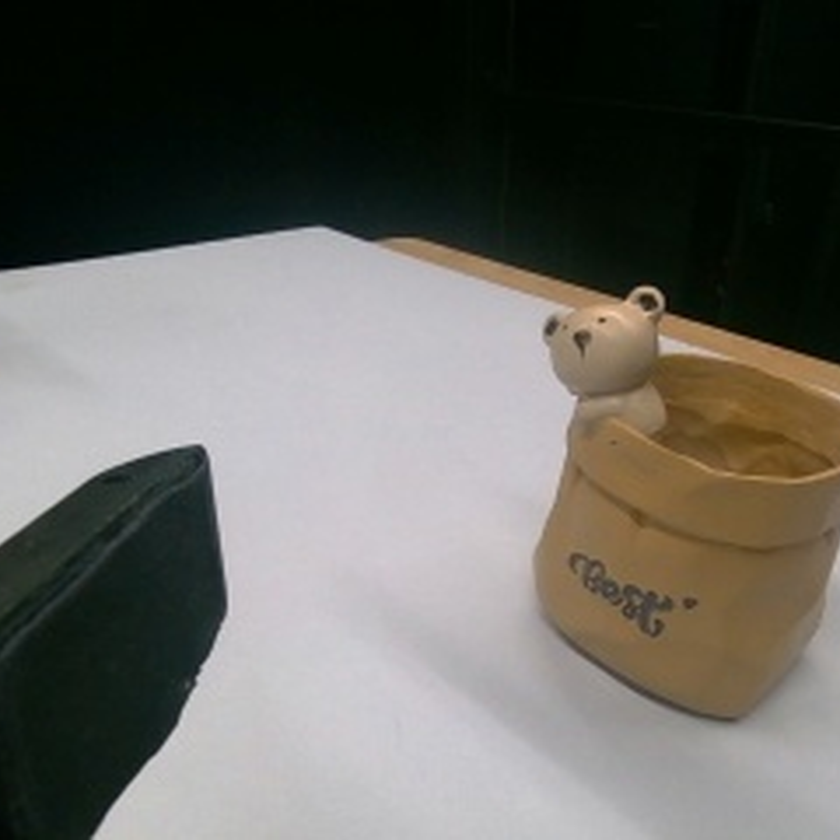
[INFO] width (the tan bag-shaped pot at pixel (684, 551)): 2.8 in
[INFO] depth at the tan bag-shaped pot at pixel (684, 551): 7.2 in
